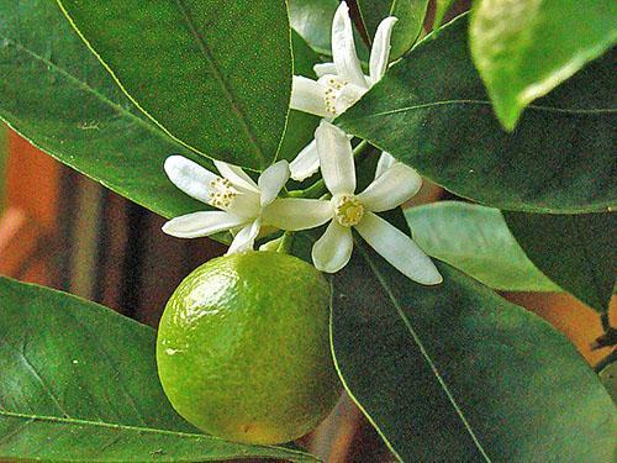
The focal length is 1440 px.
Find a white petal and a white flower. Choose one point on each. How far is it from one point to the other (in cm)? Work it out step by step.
White petal: pixel (397, 250), depth ≈ 25.7 cm
White flower: pixel (356, 211), depth ≈ 25.6 cm
Difference in the image plane ≈ 1.0 cm
Depth difference = 25.7 − 25.6 = 0.1 cm
Distance = √(difference in the image plane² + depth difference²) = √(1.0² + 0.1²) = 1.0 cm
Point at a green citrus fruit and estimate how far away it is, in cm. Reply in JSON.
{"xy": [248, 348], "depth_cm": 23.6}
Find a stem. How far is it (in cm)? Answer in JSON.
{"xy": [321, 184], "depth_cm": 26.7}
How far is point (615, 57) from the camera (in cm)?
22.5
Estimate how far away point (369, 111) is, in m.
0.224
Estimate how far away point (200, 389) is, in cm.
23.8
